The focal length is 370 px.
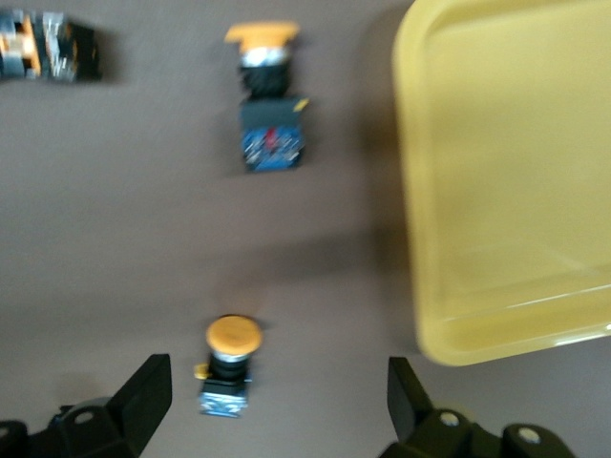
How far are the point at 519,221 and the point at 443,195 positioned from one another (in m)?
0.068

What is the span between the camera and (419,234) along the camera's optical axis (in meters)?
0.243

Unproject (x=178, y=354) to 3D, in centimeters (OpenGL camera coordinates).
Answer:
(-10.7, -10.2, -30.3)

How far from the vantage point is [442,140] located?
0.826 feet

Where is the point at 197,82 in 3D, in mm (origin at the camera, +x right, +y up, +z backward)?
(-68, 91, -227)

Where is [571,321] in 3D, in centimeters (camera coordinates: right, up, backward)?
(21.2, -7.3, -29.4)

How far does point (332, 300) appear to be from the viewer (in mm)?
294

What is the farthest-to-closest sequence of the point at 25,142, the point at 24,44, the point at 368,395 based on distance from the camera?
1. the point at 368,395
2. the point at 25,142
3. the point at 24,44

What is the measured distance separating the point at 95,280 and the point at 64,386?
0.110m

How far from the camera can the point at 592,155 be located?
26.5cm

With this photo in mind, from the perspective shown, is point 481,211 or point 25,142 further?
point 481,211

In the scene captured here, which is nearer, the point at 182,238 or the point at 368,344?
the point at 182,238

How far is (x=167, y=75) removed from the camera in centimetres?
22.4

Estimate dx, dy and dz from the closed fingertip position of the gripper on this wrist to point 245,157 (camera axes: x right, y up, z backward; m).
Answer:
(-0.026, 0.103, -0.055)

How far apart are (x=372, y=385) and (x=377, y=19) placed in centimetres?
29.0

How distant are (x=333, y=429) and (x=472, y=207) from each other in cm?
24.1

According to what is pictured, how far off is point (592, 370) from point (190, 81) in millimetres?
426

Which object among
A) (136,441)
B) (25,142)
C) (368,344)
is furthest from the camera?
(368,344)

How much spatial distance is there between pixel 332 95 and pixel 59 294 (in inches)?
9.62

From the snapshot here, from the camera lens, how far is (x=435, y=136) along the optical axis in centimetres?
25.0

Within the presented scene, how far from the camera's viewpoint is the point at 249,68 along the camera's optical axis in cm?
20.0

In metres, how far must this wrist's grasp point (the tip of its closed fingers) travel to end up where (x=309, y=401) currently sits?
0.194

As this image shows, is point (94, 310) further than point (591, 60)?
Yes

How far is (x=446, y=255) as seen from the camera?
0.937 ft

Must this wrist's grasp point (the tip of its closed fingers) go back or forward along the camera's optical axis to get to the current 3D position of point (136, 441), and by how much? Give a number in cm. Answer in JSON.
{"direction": "back", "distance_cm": 4.5}

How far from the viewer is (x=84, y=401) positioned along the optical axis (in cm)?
31.2

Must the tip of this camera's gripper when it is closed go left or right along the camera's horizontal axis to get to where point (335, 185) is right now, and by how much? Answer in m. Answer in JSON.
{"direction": "right", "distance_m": 0.030}
